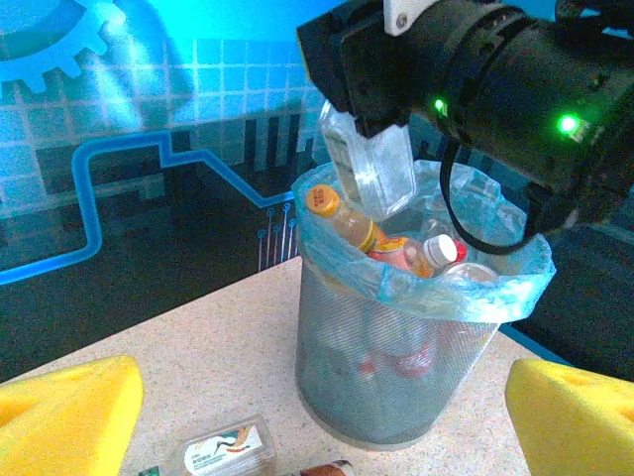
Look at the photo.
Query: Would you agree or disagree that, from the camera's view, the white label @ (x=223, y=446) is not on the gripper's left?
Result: disagree
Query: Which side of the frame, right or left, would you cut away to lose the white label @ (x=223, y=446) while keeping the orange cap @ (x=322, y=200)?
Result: left
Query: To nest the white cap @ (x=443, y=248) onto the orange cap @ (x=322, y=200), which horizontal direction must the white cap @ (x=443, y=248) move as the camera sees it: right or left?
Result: left
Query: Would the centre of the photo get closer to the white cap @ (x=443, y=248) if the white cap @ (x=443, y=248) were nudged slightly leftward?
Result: yes
